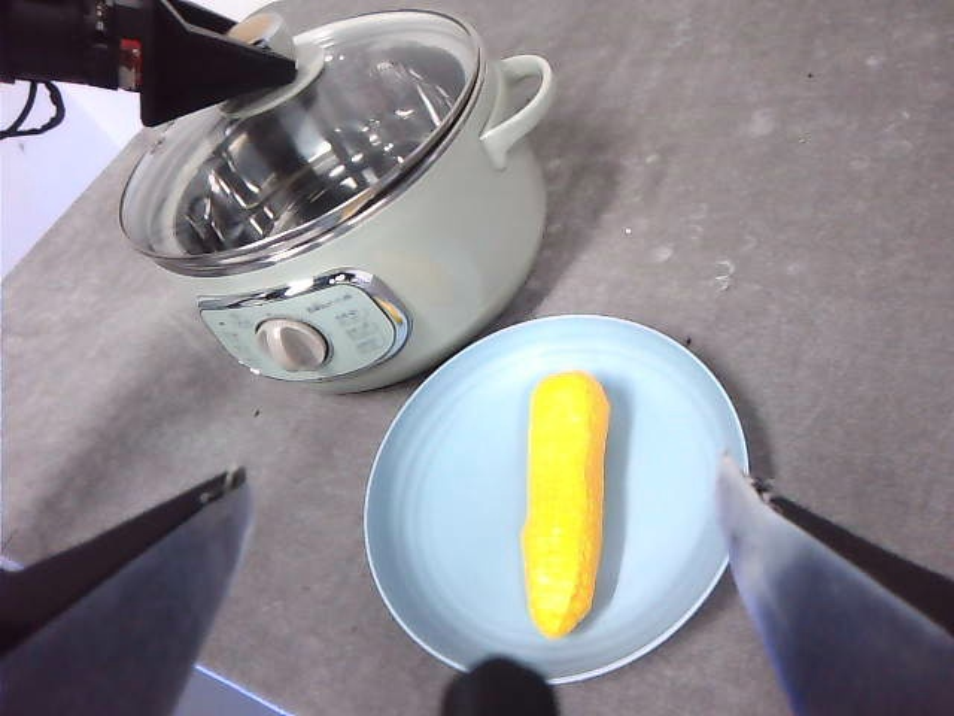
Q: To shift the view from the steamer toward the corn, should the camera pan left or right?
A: Right.
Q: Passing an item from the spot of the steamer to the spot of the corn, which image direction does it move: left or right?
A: Right.
